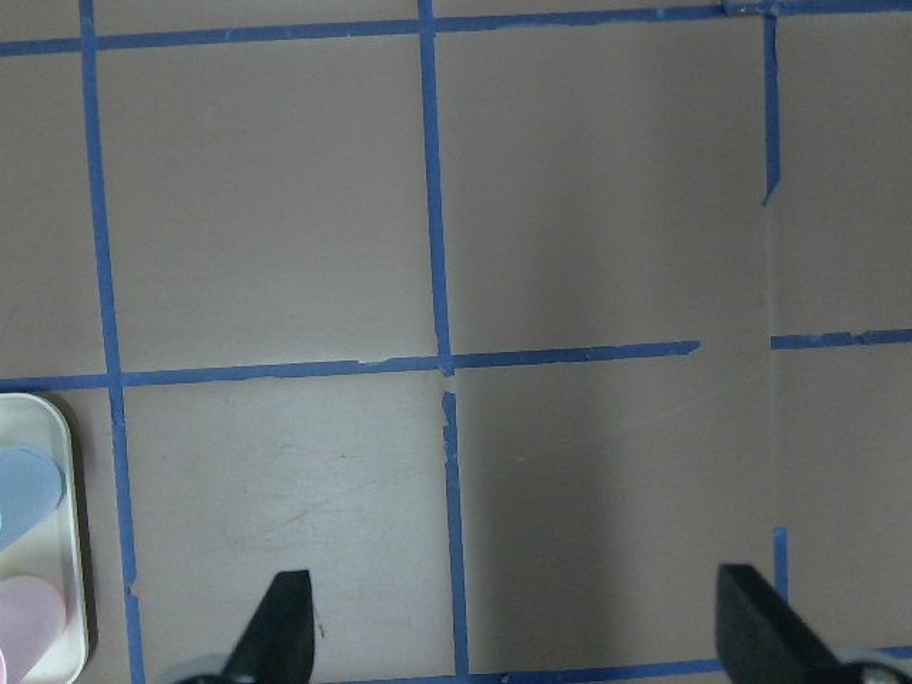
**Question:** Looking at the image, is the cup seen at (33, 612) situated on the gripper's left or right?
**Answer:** left

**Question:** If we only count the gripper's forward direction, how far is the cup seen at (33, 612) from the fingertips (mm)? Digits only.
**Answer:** 270

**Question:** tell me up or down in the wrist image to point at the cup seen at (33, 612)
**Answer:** down

